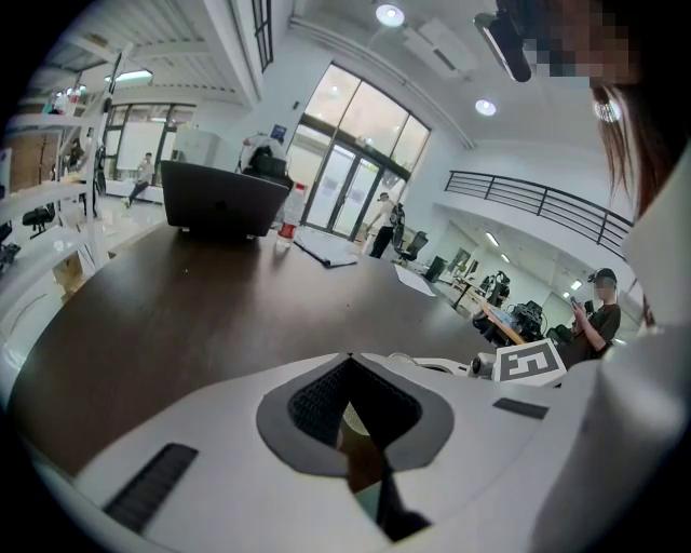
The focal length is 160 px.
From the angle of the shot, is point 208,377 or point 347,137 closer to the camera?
point 208,377

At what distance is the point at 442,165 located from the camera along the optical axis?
4087mm

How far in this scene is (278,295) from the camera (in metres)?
0.327

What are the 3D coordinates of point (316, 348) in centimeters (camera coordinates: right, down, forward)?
(-5.1, 12.3, 25.2)

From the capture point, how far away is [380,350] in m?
0.303

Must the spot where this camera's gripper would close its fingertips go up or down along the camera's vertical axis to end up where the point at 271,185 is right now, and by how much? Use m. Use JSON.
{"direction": "up", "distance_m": 0.264}

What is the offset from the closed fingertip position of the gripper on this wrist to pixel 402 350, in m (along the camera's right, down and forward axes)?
(0.111, 0.115, 0.218)

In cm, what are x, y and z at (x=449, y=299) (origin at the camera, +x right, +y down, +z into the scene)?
(274.8, 70.3, 395.9)

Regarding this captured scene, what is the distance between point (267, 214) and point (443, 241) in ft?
20.429

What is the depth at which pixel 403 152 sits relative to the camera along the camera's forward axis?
3920 millimetres

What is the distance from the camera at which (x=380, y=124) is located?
3.399 m

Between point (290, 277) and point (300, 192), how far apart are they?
0.957ft

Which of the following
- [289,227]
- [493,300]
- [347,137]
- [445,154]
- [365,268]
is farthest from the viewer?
[445,154]

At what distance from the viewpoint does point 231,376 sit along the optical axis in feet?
0.508

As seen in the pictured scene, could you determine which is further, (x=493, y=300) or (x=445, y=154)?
(x=445, y=154)

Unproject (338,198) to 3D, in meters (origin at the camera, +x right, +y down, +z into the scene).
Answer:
(-0.249, -2.036, 4.150)

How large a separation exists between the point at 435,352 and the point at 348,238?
456.8cm

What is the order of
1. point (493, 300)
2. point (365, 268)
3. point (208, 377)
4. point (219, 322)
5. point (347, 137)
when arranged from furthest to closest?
point (347, 137) > point (493, 300) > point (365, 268) > point (219, 322) > point (208, 377)

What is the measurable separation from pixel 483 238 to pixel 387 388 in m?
6.972

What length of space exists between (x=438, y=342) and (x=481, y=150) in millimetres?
6261

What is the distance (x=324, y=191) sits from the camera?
3986 mm

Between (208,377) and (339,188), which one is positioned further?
(339,188)

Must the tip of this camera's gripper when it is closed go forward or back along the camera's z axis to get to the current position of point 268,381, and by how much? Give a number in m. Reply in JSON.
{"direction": "back", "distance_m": 0.047}

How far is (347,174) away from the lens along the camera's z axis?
391.3cm

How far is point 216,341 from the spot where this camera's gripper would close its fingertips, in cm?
20.8

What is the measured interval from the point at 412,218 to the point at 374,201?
1.319m

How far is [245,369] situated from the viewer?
0.171 meters
